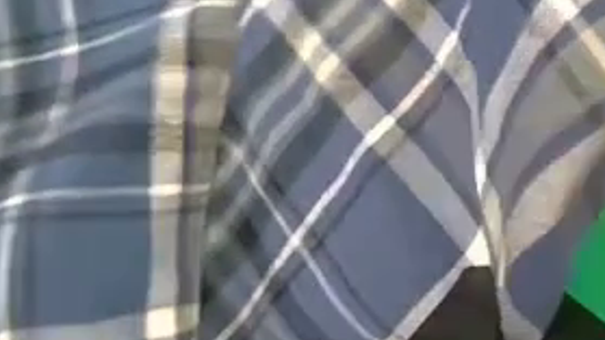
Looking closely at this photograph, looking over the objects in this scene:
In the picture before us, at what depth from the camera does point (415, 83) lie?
13.9cm

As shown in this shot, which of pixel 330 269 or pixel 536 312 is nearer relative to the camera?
pixel 536 312

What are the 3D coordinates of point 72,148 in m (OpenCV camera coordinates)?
(-0.048, -0.005, 0.160)

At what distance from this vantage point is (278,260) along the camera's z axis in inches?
5.79

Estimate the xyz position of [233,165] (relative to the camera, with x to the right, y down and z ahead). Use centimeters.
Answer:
(-1.4, -0.1, 15.5)

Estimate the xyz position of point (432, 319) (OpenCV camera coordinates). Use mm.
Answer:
(16, 18, 83)

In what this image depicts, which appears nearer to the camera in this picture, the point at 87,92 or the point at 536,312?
the point at 536,312

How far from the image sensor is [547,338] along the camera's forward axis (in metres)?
0.076

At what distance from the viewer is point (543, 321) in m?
0.080

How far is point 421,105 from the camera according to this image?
13.7cm

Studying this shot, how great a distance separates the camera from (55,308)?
6.15 inches

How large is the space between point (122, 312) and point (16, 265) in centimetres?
2.4

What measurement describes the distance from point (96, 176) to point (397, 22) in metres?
0.072

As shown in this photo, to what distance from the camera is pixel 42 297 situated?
15.6 centimetres

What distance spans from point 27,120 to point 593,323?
0.441ft

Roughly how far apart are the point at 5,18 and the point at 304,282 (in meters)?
0.091

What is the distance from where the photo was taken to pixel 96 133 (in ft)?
0.522

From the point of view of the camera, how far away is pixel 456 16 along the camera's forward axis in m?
0.136

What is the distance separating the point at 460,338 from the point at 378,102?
0.073 meters
